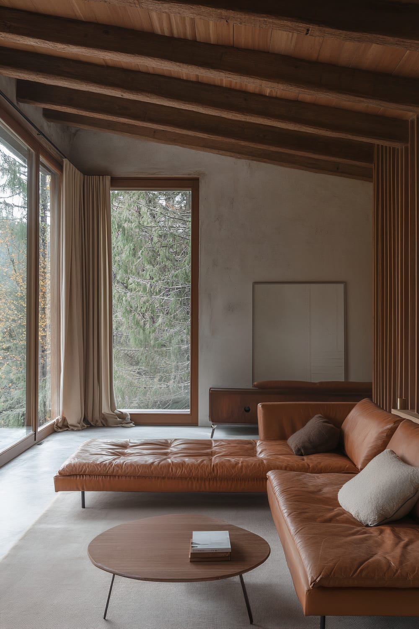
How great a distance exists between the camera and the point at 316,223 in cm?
682

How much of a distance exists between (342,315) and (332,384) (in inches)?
48.8

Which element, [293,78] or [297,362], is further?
[297,362]

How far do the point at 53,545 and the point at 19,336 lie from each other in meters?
2.53

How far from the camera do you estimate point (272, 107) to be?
15.1 ft

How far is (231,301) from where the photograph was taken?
6836mm

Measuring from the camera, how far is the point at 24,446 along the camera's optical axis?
16.9ft

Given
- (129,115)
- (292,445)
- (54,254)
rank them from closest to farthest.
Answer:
(292,445), (129,115), (54,254)

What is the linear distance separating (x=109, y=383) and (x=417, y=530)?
16.2 feet

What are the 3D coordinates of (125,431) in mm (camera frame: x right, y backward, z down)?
(-1029, -6285, 1429)

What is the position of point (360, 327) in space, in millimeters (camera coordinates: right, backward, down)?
(1992, -6770, 174)

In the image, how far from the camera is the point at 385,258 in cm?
493

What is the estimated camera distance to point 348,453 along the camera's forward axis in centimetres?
361

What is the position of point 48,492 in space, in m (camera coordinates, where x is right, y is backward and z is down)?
(-1.23, -3.91, 1.36)

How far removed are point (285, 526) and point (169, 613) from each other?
25.5 inches

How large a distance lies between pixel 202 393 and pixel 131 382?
966mm

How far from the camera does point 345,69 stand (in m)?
3.86

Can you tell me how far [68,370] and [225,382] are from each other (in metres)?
2.01

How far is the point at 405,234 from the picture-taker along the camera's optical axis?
14.4ft

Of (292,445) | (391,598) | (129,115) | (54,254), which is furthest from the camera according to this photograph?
(54,254)

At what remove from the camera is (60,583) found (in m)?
2.53

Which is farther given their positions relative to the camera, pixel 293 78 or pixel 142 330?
pixel 142 330

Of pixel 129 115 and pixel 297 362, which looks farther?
pixel 297 362
